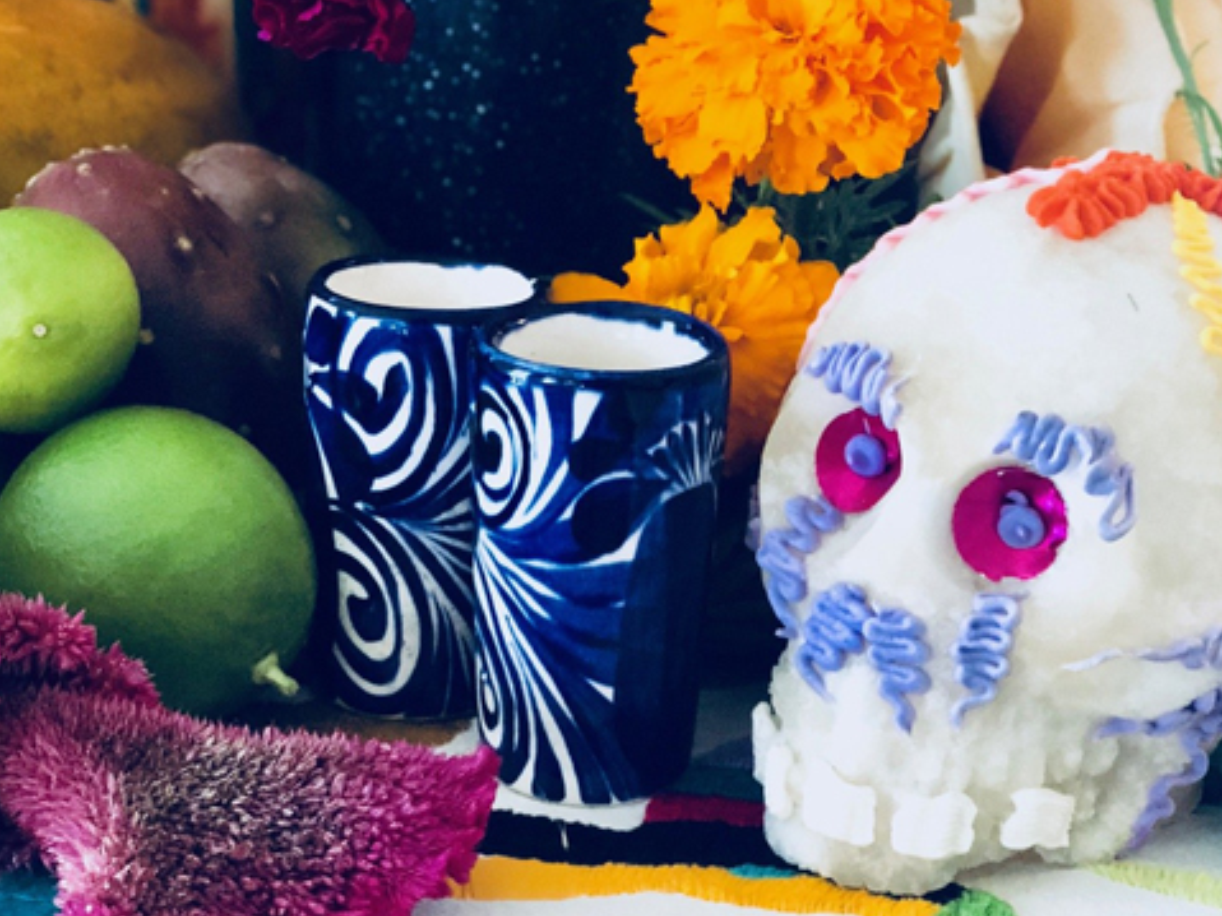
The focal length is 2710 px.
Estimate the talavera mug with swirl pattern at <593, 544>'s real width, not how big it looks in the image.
3.6 cm, roughly.
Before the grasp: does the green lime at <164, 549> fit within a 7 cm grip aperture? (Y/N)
Y.
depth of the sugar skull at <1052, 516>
40.7 cm or so.
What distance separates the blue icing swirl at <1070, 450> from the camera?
Around 39.9 cm.
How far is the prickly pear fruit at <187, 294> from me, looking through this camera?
Maybe 47.4 cm.
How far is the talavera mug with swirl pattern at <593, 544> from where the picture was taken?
Roughly 41.6 cm from the viewpoint.
